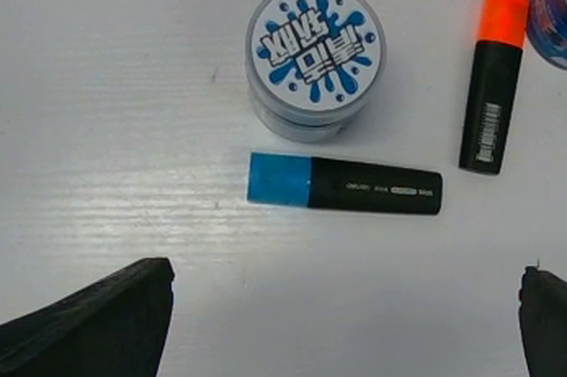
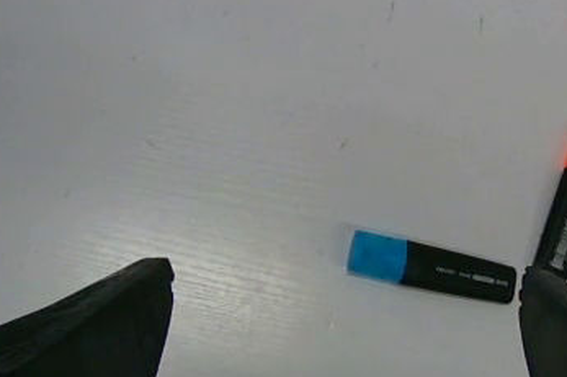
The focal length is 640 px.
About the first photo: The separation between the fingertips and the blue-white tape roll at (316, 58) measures 16 centimeters.
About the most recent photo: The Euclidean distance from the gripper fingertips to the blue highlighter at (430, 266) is 24 centimeters.
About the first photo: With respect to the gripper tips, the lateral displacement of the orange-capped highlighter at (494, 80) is 7 centimeters to the right.
